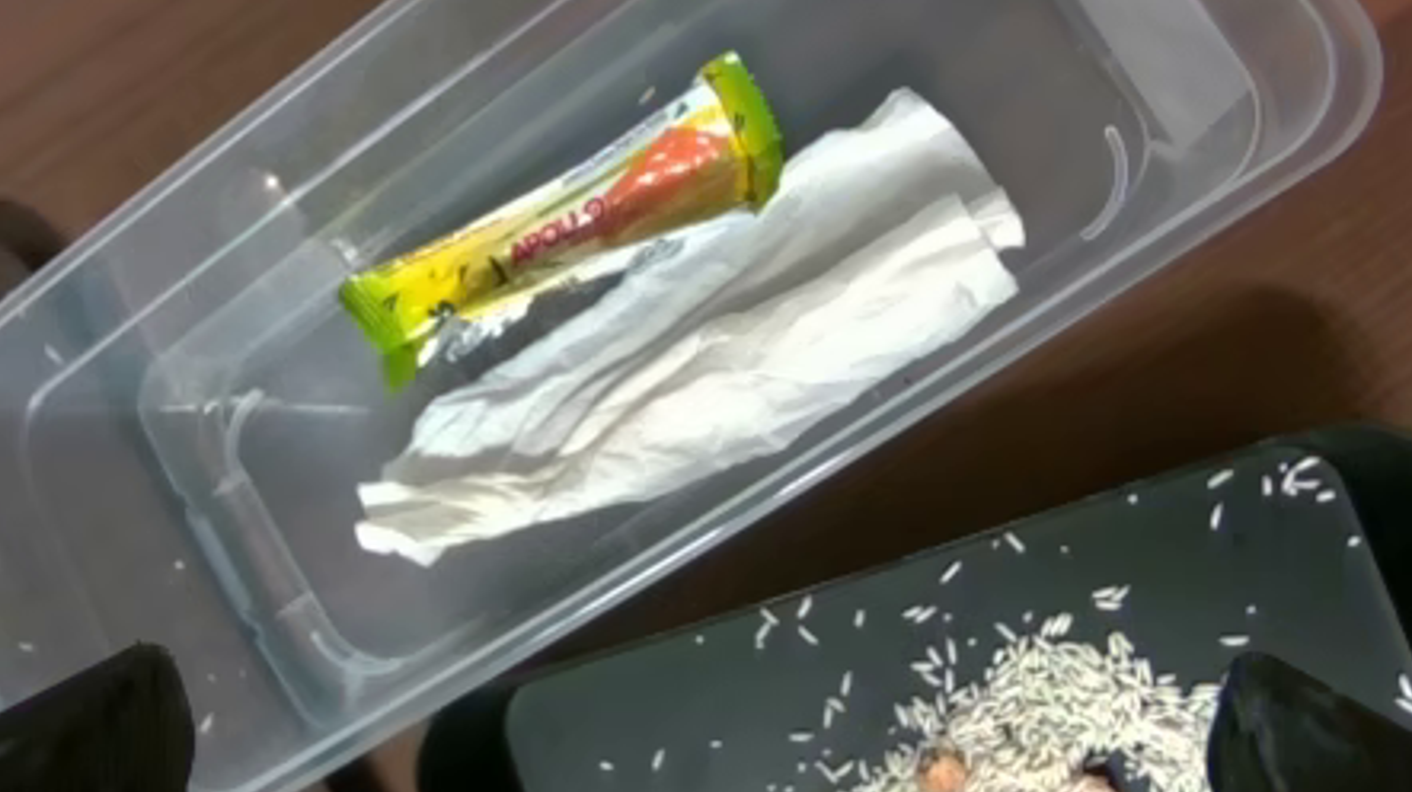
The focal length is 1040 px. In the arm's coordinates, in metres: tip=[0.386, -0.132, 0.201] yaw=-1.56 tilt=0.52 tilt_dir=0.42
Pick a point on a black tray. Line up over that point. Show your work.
Black tray: pixel (1346, 576)
Where the gripper would land: (850, 514)
Offset right in the picture ~ 0.129 m
Offset up in the picture ~ -0.012 m
Picture right, in the arm's axes = (cos(yaw), sin(yaw)) = (cos(-1.56), sin(-1.56)) = (0.011, -1.000)
Picture up, in the arm's axes = (-sin(yaw), cos(yaw)) = (1.000, 0.011)
Move = offset right * picture right + offset up * picture up = 0.129 * (0.011, -1.000) + (-0.012) * (1.000, 0.011) = (-0.011, -0.129) m
New position = tip + move = (0.386, -0.132) + (-0.011, -0.129) = (0.375, -0.261) m
Distance to move = sqrt((-0.011)**2 + (-0.129)**2) = 0.129 m
Lined up to begin with (within 0.02 m)? 0.129 >= 0.02, so no
